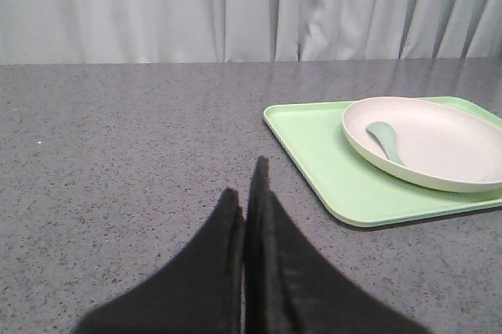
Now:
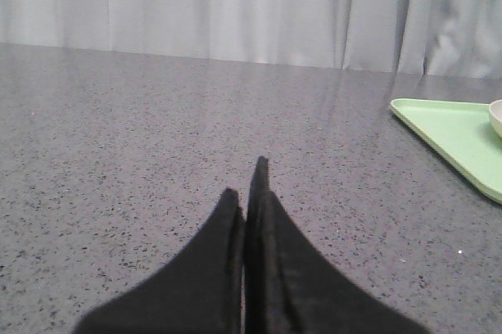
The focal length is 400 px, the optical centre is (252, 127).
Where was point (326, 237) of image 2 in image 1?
hidden
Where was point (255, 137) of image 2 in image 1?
[133, 176]
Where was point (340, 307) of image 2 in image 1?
on the gripper
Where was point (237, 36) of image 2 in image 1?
[111, 37]
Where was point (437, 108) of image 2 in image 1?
[305, 109]
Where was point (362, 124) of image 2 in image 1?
[238, 139]
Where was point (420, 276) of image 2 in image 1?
hidden
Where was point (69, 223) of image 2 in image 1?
out of view
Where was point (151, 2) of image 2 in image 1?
[6, 7]
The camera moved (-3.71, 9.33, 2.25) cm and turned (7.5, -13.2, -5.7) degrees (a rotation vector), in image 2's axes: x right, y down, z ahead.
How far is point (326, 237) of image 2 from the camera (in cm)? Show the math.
In image 1: hidden, so can't triangulate
Depth by eye ~ 27.0 cm
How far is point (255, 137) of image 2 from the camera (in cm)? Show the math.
In image 1: (133, 176)
Lens distortion: small
Corrected for the turn = (133, 176) rotated by (-7.5, 13.2, 5.7) degrees = (220, 220)
Parallax in y = 220 - 137 = 83 px
Pixels from centre = 220 - 127 = 93 px
Depth = (focal length * move down - pixels from centre * move ahead) / parallax = (400 * 9.33 - 93 * 2.25) / 83 = (3732 - 209.25) / 83 = 3522.75 / 83 = 42.4 cm
